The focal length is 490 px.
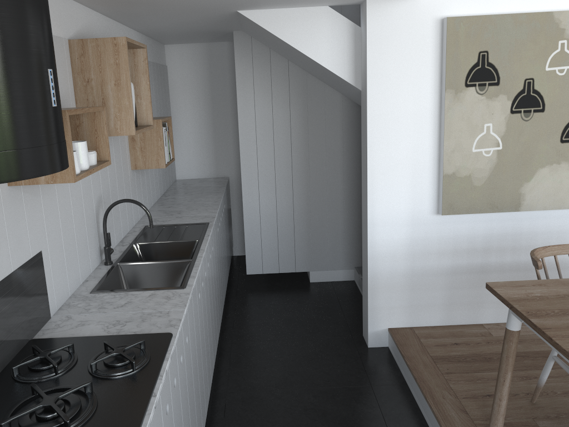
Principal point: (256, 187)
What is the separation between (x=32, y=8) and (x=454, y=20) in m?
2.54

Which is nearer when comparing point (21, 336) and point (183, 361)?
point (21, 336)

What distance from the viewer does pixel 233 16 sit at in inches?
133

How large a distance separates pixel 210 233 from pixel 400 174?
1.29 m

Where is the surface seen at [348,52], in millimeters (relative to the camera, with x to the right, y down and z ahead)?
(597, -872, 3181)

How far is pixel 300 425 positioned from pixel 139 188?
1.99 meters

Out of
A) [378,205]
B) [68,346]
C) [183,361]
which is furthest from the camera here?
[378,205]

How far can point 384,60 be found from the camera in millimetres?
3030

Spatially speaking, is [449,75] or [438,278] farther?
[438,278]

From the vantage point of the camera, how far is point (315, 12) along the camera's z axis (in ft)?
10.3

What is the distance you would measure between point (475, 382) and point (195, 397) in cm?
158

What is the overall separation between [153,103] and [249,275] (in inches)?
74.4

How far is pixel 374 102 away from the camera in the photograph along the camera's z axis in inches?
121

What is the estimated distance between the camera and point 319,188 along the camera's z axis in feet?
14.5

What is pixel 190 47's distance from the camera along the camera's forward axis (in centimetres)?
502

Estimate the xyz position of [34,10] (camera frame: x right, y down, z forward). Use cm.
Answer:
(-51, -41, 113)

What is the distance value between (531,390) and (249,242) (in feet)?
8.22

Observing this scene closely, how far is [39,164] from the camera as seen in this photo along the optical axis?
1.15 metres

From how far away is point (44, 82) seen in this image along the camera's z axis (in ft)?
3.82

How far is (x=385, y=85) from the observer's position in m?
3.06

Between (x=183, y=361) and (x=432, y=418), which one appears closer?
(x=183, y=361)

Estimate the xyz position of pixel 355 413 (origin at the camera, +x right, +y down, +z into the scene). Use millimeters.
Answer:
(558, 1257, 2730)

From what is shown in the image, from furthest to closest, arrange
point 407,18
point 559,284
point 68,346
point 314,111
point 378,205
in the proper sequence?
point 314,111 > point 378,205 > point 407,18 > point 559,284 > point 68,346
